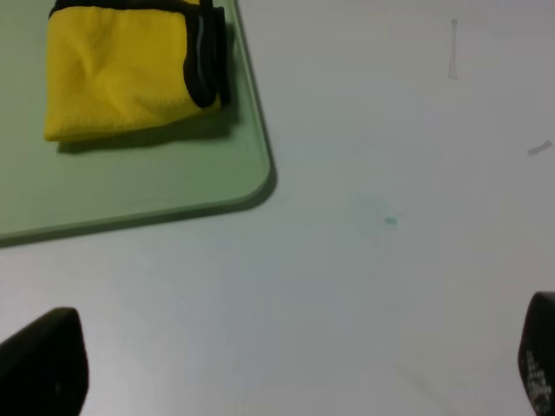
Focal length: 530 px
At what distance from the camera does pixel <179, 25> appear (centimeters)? 42.7 cm
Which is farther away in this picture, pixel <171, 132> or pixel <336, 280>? Pixel <171, 132>
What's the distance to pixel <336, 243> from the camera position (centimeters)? 37.3 cm
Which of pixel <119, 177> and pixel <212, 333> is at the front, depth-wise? Pixel <212, 333>
